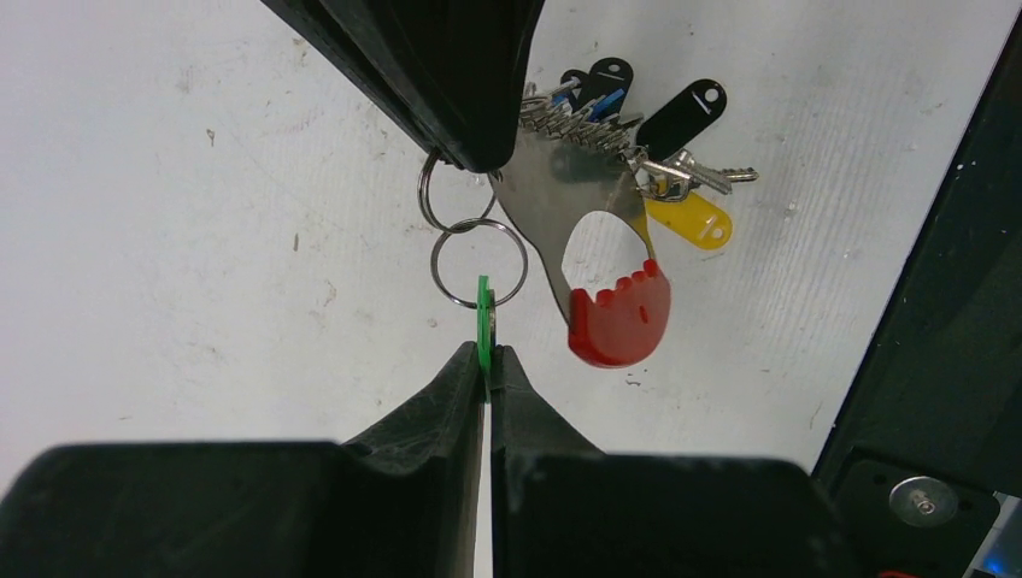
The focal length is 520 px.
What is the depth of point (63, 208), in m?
0.41
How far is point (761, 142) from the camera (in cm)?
25.8
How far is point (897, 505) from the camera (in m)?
0.28
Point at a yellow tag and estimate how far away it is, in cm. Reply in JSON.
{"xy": [693, 217], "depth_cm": 27.3}
